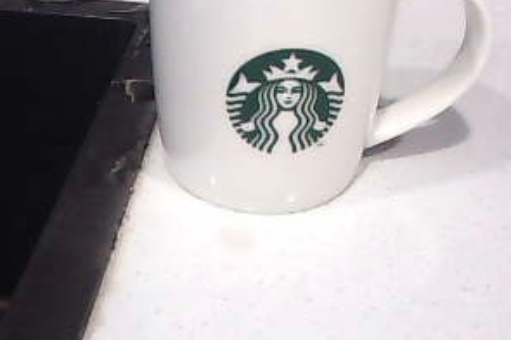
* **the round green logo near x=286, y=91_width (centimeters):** 4
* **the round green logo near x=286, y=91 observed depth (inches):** 10
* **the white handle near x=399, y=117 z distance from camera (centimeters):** 31
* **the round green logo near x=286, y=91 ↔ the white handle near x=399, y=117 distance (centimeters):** 7
